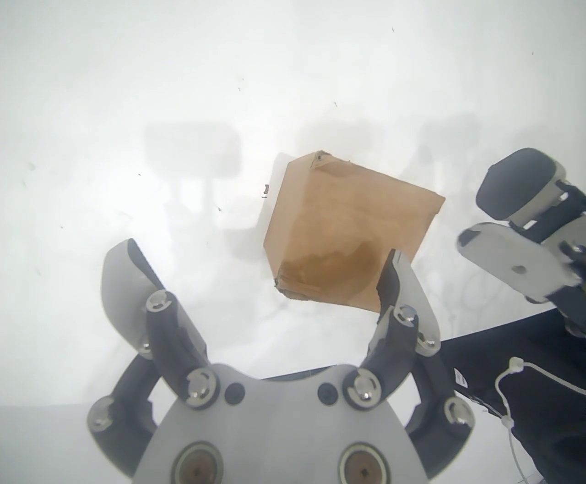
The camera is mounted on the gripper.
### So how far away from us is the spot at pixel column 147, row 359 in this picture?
7.6 centimeters

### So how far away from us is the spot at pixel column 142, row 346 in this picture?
7.3 centimeters

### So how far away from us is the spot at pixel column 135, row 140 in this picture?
16.5 centimeters

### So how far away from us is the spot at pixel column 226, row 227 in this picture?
19.4 centimeters

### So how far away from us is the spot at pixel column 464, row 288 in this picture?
26.3 centimeters

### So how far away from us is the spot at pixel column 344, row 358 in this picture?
26.2 centimeters

